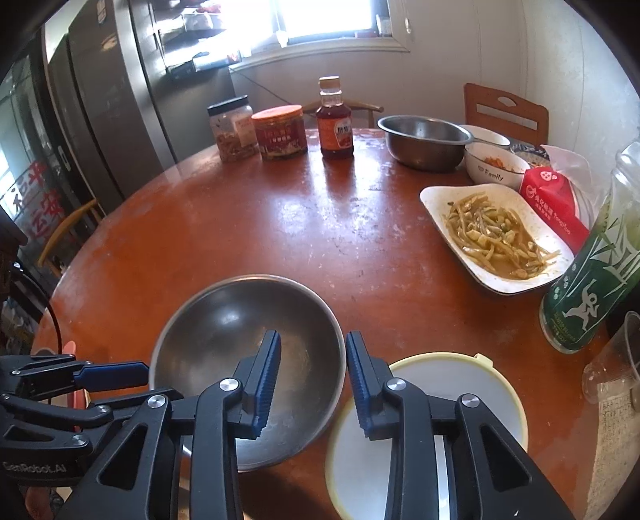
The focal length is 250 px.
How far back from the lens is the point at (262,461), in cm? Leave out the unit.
9
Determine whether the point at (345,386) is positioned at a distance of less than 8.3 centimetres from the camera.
No
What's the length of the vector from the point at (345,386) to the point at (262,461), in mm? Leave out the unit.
86
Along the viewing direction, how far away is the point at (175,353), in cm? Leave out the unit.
14
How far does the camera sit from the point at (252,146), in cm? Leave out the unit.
48
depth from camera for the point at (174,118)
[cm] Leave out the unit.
74
